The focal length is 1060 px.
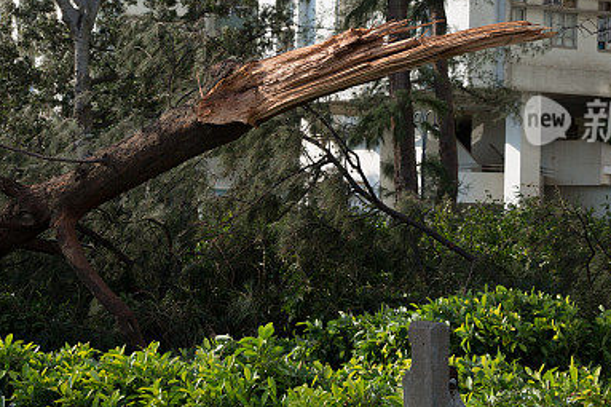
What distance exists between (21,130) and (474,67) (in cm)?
1176

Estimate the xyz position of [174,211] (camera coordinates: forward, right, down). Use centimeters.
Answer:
(710, -88, 5)

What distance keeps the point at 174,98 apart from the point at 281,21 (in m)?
14.4

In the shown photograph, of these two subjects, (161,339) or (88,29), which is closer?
(161,339)

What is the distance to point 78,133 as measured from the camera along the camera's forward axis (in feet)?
25.8

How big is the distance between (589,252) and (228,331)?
2903mm

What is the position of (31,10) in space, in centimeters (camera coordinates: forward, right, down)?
(2177, -578, -406)

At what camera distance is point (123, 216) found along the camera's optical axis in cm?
697

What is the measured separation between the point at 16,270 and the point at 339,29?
9.11m

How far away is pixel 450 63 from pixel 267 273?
9.71 m

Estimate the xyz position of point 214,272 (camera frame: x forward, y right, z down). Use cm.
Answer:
(690, -59, 44)

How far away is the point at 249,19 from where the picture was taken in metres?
22.9

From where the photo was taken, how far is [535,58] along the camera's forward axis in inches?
1110

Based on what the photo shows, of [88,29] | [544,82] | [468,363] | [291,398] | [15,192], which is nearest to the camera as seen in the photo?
[291,398]

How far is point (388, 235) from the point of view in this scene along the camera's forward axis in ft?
24.5

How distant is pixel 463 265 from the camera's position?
7.64 metres

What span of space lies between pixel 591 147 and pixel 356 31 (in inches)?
1109

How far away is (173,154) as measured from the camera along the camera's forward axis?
19.1ft

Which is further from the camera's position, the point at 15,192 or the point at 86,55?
the point at 86,55

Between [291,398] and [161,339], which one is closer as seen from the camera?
[291,398]

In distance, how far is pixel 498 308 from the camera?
5.19 m

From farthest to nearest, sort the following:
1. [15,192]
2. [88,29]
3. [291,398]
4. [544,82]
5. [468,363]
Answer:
[544,82] → [88,29] → [15,192] → [468,363] → [291,398]

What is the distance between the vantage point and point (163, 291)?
688 cm
